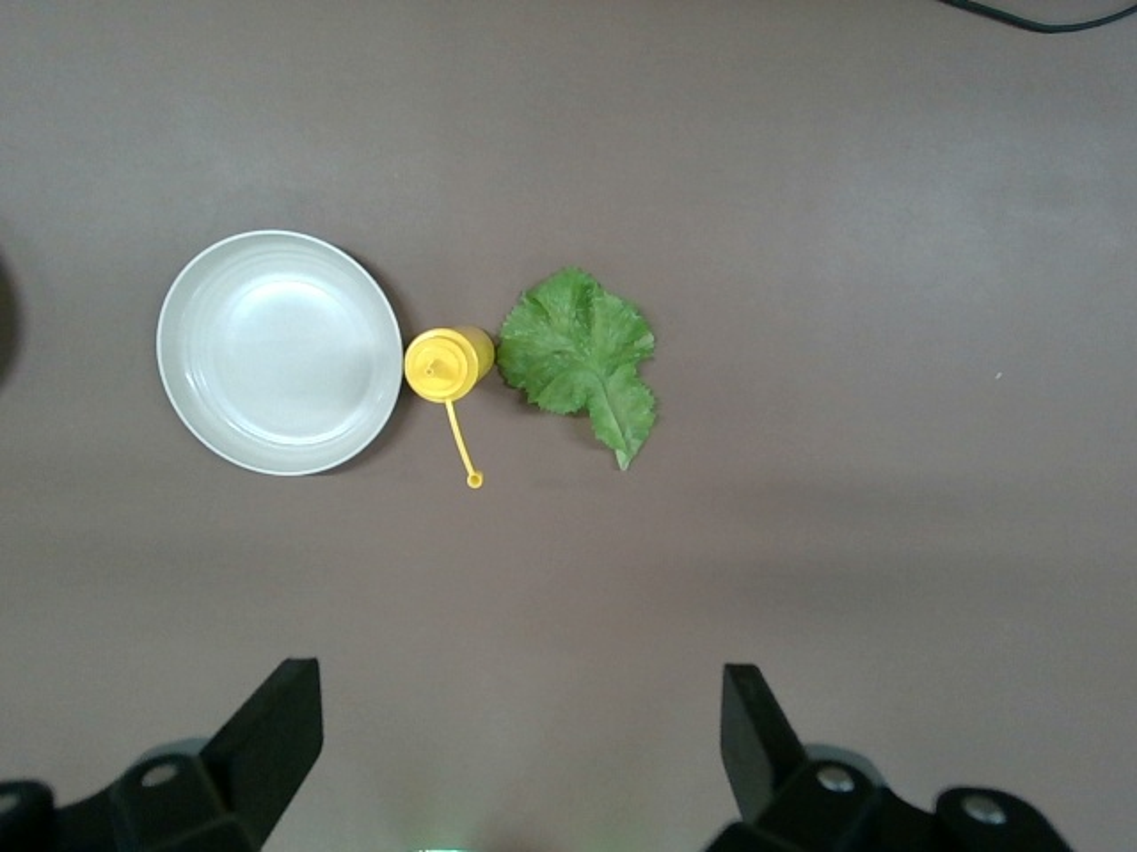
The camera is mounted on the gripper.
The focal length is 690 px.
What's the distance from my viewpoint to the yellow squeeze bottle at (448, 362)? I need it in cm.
about 43.0 centimetres
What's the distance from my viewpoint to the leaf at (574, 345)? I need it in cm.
about 56.9 centimetres
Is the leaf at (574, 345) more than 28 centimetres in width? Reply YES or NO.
NO
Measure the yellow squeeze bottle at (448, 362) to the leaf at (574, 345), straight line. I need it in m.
about 0.163 metres
